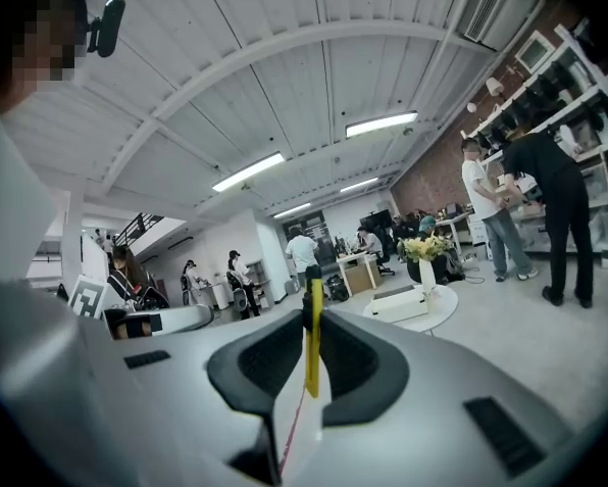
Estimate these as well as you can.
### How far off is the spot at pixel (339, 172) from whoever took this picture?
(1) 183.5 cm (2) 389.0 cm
2

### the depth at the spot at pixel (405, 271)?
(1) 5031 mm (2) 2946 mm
2

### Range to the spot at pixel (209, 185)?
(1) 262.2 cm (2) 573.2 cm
1

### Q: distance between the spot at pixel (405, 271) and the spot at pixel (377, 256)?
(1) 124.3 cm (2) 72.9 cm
2

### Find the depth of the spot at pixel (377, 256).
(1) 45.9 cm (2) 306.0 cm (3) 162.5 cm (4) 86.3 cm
2

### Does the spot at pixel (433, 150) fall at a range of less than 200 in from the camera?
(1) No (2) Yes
2

